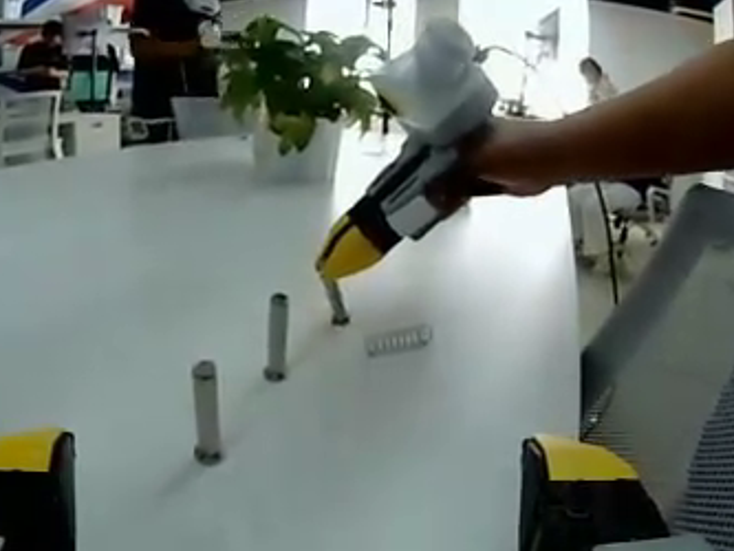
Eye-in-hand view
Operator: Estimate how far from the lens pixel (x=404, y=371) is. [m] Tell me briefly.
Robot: Pixel (x=404, y=371) appears at a camera distance of 0.329 metres.
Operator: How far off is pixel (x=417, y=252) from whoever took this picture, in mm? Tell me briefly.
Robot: Along the camera's viewing axis, pixel (x=417, y=252) is 578 millimetres out.
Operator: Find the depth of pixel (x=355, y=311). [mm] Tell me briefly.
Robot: Pixel (x=355, y=311) appears at a camera distance of 407 millimetres.
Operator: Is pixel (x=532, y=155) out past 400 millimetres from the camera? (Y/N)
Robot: N
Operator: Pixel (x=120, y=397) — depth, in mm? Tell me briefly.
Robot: Relative to the camera, pixel (x=120, y=397) sits at a depth of 254 millimetres.
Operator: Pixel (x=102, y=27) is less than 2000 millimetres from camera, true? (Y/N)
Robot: N
